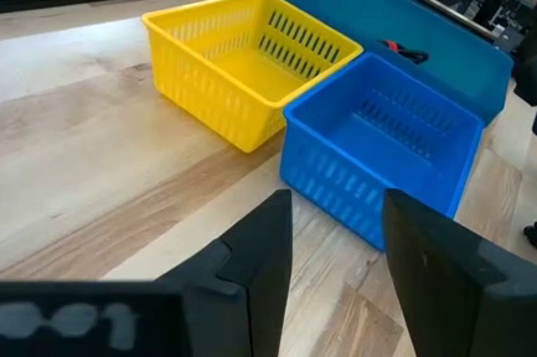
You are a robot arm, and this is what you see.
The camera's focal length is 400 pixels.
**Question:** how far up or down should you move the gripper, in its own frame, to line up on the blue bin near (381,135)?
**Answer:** down by 6.4 centimetres

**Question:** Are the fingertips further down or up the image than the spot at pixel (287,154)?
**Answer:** down

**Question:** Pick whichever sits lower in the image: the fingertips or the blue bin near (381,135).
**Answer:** the fingertips

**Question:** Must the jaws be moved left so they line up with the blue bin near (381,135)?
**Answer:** nope

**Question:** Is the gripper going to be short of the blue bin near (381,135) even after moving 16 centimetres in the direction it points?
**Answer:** yep

